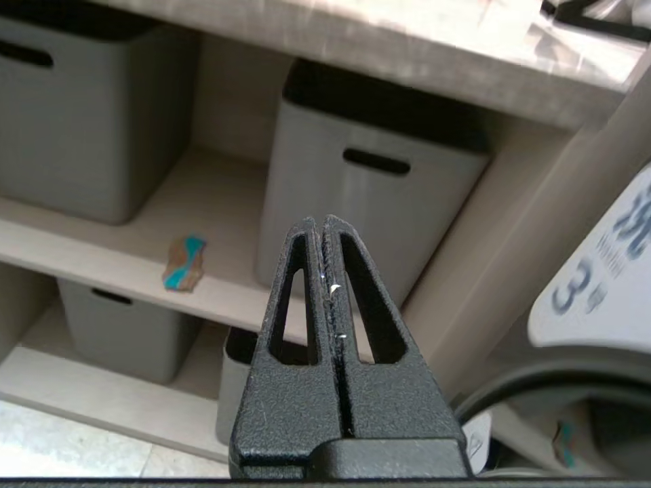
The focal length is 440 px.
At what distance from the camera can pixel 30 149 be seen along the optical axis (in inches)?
24.13

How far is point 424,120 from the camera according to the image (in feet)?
1.762

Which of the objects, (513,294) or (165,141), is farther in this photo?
(165,141)

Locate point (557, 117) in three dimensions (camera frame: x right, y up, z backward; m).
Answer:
(0.172, 0.094, -0.345)

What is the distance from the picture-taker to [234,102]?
899mm

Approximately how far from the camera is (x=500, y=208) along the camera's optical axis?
17.44 inches

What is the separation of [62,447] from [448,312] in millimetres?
813

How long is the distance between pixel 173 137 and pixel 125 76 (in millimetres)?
269

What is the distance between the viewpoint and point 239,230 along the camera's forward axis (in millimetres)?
781

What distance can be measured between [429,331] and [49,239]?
0.575m

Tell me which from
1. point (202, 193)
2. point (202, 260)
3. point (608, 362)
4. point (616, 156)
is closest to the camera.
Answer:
point (608, 362)

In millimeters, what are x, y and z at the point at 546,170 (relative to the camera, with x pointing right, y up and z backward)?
(179, 60, -379)

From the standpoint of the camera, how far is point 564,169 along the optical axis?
0.367 m

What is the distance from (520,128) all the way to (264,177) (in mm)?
588

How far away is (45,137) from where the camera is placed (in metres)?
0.594

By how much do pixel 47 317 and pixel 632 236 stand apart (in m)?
1.104

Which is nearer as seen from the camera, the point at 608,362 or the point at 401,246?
the point at 608,362

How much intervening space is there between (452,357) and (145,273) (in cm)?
44.5

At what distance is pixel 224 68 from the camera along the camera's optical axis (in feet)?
2.810

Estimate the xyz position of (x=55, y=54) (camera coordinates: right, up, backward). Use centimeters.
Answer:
(-33.4, 23.5, -51.4)

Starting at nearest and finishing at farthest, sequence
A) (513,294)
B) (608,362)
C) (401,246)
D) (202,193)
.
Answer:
(608,362) < (513,294) < (401,246) < (202,193)

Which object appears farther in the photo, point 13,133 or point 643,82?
point 13,133

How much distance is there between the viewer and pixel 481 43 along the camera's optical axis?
336mm
